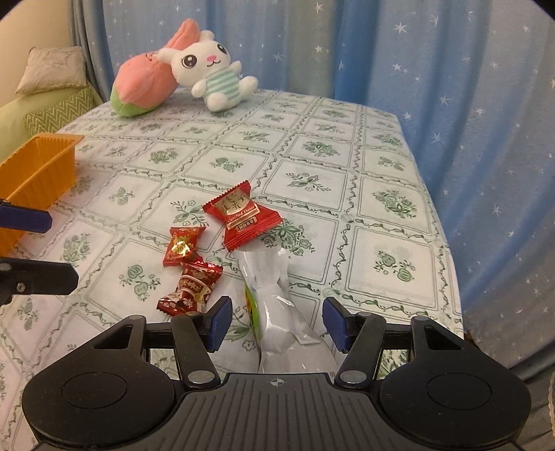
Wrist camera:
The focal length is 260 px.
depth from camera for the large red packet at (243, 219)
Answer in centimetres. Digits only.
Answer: 21
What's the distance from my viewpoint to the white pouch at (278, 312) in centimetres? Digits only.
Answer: 13
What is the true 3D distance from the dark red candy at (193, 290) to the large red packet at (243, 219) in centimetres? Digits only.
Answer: 7
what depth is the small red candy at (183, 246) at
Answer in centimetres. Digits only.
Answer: 20
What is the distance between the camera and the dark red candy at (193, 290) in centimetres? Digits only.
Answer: 18
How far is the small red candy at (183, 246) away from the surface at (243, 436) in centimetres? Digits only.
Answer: 18
